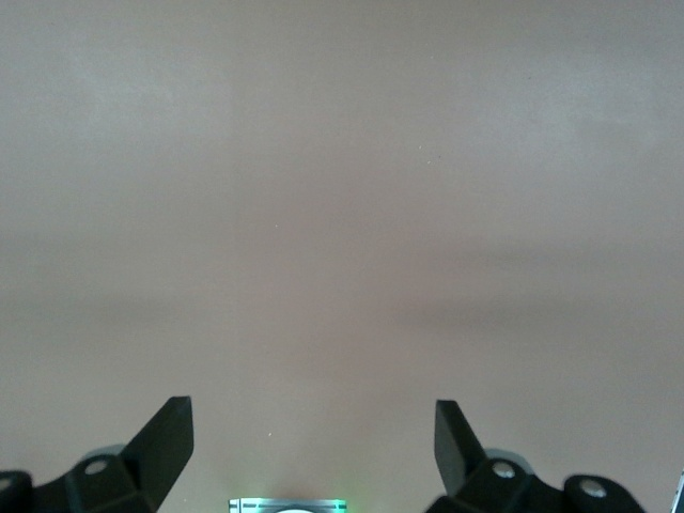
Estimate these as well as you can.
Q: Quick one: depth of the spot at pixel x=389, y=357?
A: About 62.6 cm.
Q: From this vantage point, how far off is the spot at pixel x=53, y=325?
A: About 59.4 cm.
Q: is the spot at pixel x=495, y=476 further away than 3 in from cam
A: Yes.
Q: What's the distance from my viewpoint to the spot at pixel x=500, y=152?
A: About 55.8 cm.
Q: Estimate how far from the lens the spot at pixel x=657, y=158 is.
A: About 56.6 cm.
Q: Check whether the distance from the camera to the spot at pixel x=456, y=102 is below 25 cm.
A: No.
